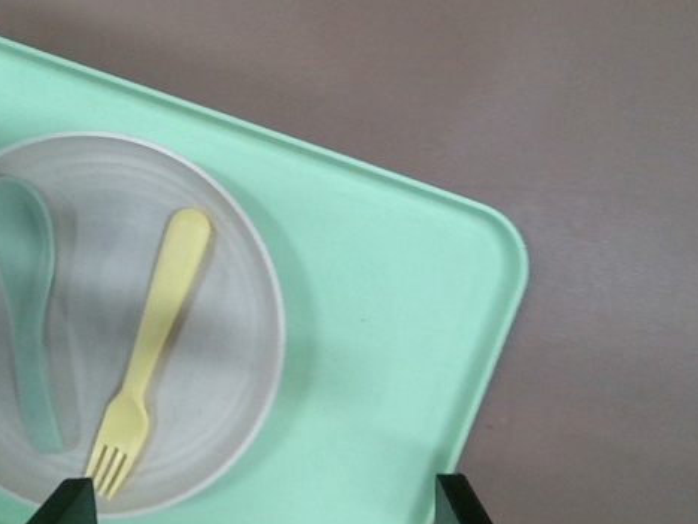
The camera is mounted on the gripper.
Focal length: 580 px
Question: Which way should a virtual pan shift the view, left or right, so that the plate at (111, 185) drifts toward the edge?
Answer: Right.

Question: To slide the plate at (111, 185) to the horizontal centre of the photo, which way should it move, left or right?
Answer: Right.

